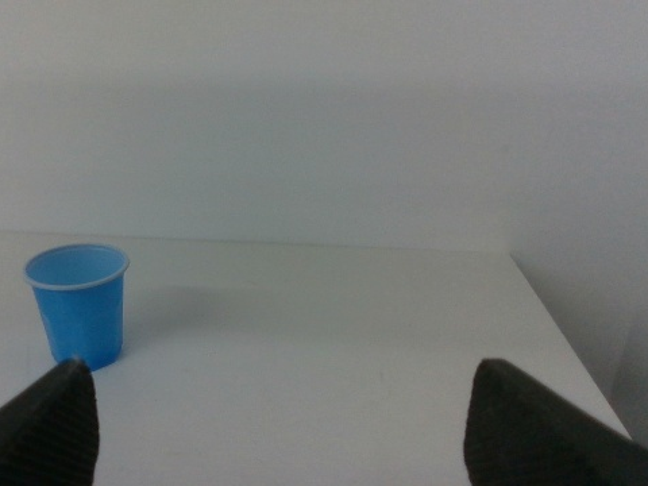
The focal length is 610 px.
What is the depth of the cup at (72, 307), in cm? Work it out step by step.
Physical span ≈ 5.9 cm
Opposite edges: (38, 307), (123, 307)
Span in the image = 123 - 38 = 85 px
Distance from the camera = focal length × physical span / span in the image = 610 × 5.9 / 85 = 42.3 cm
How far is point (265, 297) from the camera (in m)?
0.557
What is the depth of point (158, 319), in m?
0.518
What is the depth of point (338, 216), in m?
0.644
